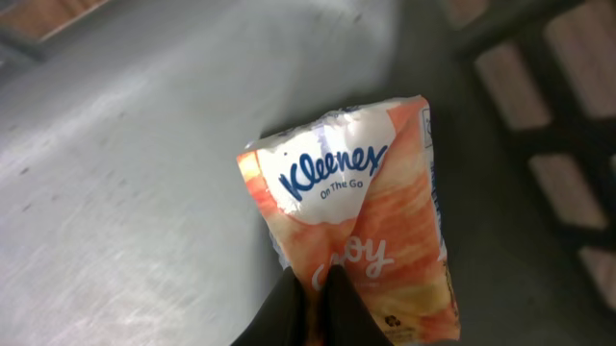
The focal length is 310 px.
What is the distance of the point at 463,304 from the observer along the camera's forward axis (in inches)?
4.54

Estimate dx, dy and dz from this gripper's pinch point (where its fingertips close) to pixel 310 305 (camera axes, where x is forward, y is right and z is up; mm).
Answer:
(-18, 1, 1)

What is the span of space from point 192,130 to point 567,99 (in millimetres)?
106

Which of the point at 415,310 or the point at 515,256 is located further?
the point at 515,256

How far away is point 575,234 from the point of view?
0.100 meters

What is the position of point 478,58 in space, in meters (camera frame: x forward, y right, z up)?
(0.093, 0.051, 0.035)

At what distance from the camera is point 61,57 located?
0.088 meters

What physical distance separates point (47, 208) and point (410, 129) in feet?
0.378

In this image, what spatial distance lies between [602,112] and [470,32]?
1.55 inches

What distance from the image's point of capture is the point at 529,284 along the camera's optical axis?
116 millimetres

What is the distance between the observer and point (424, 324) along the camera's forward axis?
0.083 metres

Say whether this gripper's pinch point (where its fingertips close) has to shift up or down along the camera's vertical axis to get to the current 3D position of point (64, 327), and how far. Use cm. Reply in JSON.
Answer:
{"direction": "down", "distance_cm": 1.9}

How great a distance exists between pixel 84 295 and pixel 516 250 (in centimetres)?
15.3

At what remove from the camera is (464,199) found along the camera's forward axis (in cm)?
11.2

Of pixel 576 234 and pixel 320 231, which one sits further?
pixel 576 234

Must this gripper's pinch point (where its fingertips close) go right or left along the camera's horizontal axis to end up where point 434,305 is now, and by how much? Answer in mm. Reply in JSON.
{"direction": "right", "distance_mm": 34}

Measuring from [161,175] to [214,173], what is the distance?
0.017 meters

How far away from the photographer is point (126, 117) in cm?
10.1

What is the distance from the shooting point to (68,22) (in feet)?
0.263

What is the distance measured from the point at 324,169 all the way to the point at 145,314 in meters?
0.084

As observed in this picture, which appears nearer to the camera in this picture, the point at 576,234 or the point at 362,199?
the point at 362,199

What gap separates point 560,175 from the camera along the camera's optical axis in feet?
0.300

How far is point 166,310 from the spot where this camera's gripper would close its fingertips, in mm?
52

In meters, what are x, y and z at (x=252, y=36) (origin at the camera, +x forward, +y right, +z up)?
(0.101, -0.019, 0.045)

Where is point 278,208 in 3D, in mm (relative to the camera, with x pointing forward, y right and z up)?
(77, -8, -9)
